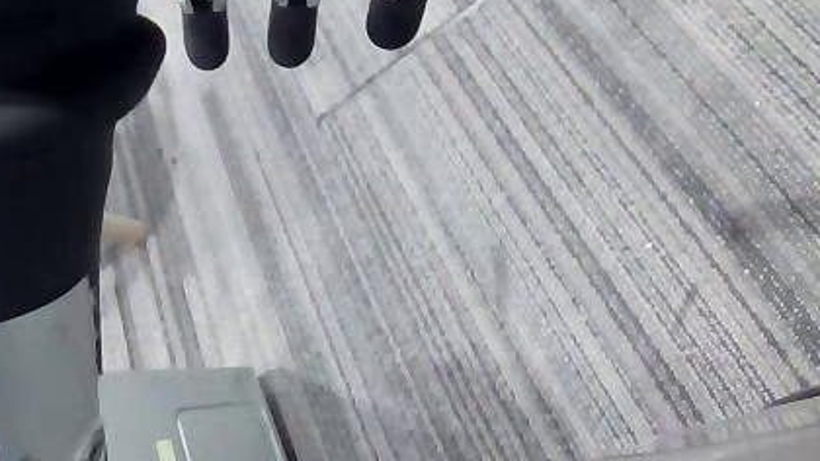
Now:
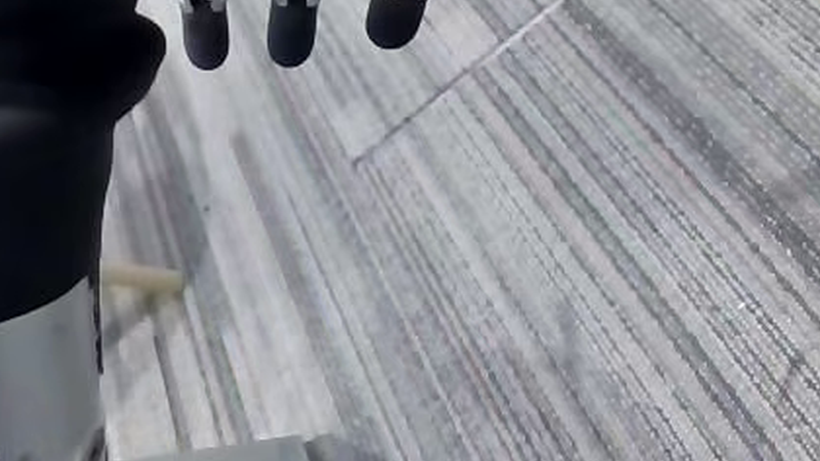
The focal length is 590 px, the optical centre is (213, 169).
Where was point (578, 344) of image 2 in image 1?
[508, 281]
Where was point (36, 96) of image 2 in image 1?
on the gripper
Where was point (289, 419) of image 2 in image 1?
[243, 356]
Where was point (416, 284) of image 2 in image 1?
[369, 230]
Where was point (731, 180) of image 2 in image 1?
[648, 138]
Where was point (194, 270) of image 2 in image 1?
[158, 220]
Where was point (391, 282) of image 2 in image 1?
[345, 229]
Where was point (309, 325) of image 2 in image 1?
[267, 269]
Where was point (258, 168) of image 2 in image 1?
[226, 124]
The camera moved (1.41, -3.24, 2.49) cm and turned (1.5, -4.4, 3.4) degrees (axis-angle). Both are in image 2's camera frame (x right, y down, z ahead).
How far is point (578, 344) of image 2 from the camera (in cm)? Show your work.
Match in image 1: (508, 281)
Lens distortion: small
Without the rotation = (508, 281) rotated by (-1.5, 4.4, -3.4) degrees = (576, 282)
Shift in y = 282 - 344 = -62 px
Pixels from centre = 282 - 169 = 113 px
Depth = (focal length × move down - pixels from centre × move ahead) / shift = (590 × (-3.24) - 113 × 2.49) / (-62) = (-1911.6 - 281.37) / (-62) = -2192.97 / (-62) = 35.4 cm
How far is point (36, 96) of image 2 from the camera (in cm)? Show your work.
Match in image 1: it moves with the camera, so can't triangulate
Depth by eye ≈ 4.5 cm
